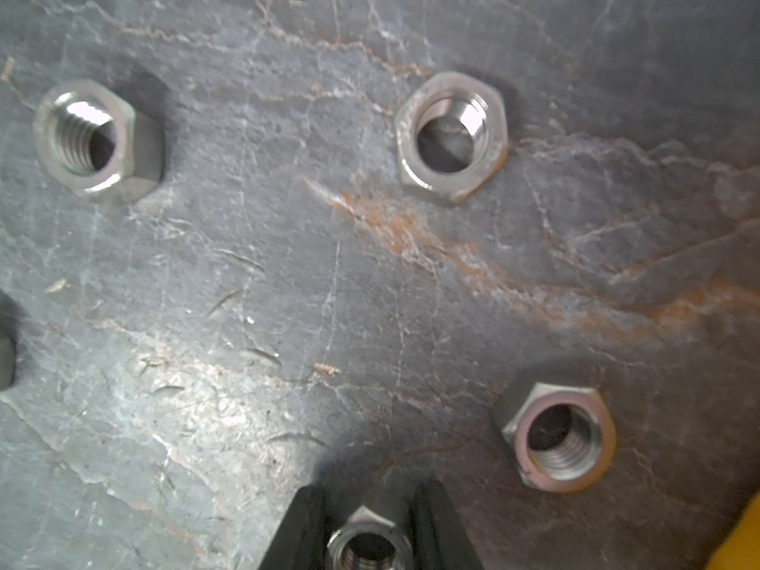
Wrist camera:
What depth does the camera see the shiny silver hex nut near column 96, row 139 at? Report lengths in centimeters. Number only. 9.3
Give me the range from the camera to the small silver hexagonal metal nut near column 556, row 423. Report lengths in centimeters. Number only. 9.4
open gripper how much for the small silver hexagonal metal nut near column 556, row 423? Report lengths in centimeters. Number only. 2.3
